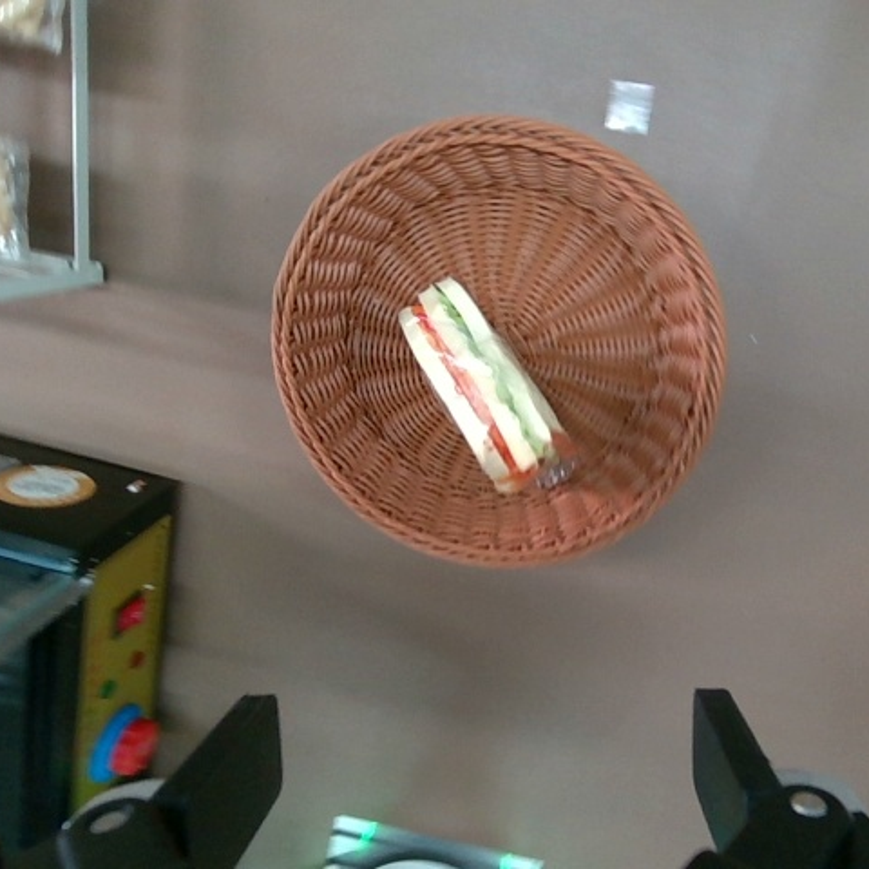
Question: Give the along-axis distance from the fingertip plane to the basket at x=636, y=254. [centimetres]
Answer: 33 centimetres

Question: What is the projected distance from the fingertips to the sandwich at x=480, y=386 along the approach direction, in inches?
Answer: 11 inches

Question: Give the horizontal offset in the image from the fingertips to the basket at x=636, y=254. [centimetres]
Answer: right: 8 centimetres

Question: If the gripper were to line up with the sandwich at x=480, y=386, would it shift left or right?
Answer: left

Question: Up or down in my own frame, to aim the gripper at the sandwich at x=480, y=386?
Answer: up

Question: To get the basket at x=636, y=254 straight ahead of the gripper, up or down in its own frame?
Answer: up

